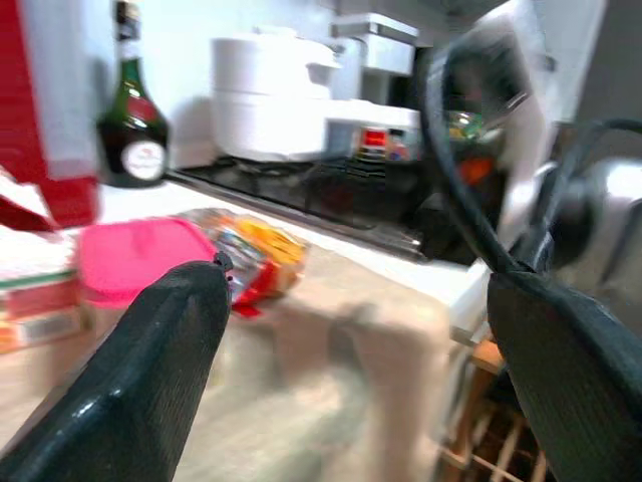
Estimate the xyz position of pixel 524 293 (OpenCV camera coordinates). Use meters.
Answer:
(0.041, 0.010, 0.083)

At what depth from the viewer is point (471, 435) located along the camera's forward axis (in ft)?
2.164

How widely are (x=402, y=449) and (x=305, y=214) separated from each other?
0.292 meters

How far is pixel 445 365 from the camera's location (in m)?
0.323

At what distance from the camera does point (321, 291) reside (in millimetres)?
329

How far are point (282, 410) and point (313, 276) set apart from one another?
0.158m

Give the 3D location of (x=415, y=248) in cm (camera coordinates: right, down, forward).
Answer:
(9.2, 0.3, 41.5)

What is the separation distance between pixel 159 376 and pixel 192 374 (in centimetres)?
1.5

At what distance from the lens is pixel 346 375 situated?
238 millimetres

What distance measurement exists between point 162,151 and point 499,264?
0.579 metres

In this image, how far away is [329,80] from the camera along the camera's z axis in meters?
0.630

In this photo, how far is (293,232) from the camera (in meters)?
0.461

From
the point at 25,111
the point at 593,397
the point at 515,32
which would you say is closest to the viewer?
the point at 593,397

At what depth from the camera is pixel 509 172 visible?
0.156 m

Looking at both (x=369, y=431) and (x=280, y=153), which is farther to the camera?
(x=280, y=153)

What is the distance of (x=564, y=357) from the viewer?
0.070 meters

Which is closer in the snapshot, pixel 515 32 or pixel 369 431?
pixel 515 32

